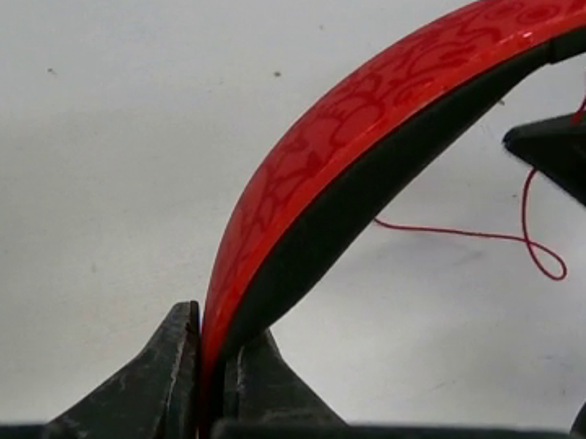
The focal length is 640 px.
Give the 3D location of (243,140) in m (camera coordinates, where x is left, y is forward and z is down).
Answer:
(0.046, 0.588, -0.072)

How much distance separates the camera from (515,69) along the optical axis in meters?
0.095

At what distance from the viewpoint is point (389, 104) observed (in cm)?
9.5

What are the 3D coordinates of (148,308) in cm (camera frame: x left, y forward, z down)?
(12.0, 52.2, 7.4)

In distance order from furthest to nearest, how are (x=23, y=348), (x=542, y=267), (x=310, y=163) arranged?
(x=542, y=267)
(x=23, y=348)
(x=310, y=163)

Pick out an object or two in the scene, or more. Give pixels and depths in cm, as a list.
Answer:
- headphones [389, 130]: 9.4 cm

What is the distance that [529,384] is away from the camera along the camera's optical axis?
610 mm

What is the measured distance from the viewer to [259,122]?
0.598 meters

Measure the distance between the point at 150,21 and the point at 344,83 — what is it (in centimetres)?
53.0

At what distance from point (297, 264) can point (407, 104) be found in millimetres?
30

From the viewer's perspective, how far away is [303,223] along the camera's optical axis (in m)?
0.098

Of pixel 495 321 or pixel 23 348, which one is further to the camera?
pixel 495 321

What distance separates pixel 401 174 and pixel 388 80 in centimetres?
1.5

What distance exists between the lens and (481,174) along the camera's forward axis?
0.657m

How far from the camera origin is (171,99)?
1.896 feet

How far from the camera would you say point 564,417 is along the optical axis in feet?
2.009

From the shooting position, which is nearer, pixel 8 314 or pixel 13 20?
pixel 8 314

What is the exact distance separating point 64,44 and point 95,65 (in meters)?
0.033
